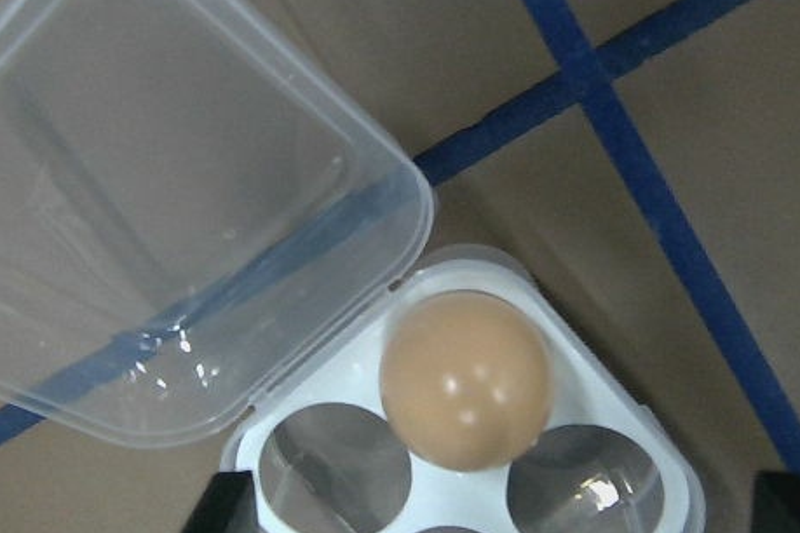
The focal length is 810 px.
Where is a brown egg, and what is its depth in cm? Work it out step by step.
Pixel: (467, 394)
Edges: (466, 291), (466, 469)
Apparent size = 469 - 291 = 178 px
Physical size: about 4.1 cm
Depth = focal length * physical size / apparent size = 810 * 4.1 / 178 = 18.7 cm
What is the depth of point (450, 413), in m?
0.181
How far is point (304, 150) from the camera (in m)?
0.228
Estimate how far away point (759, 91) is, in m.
0.217
